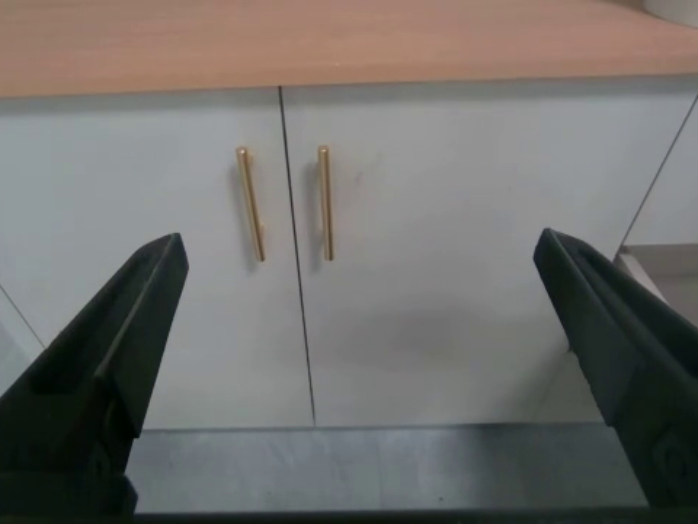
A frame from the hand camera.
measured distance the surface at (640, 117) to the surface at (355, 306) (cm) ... 37.8
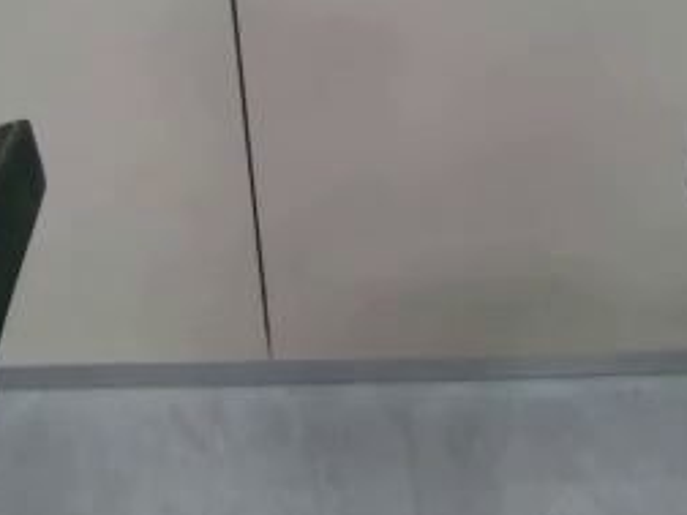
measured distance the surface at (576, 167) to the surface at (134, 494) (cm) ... 46.3
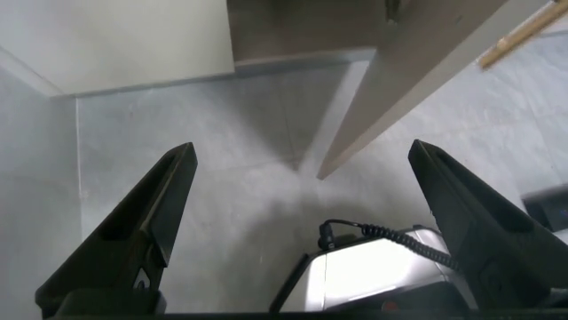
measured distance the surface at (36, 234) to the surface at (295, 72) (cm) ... 72.2
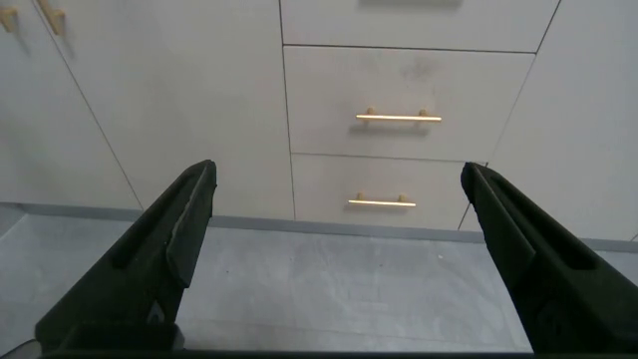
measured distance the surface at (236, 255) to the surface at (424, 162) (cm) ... 51.2
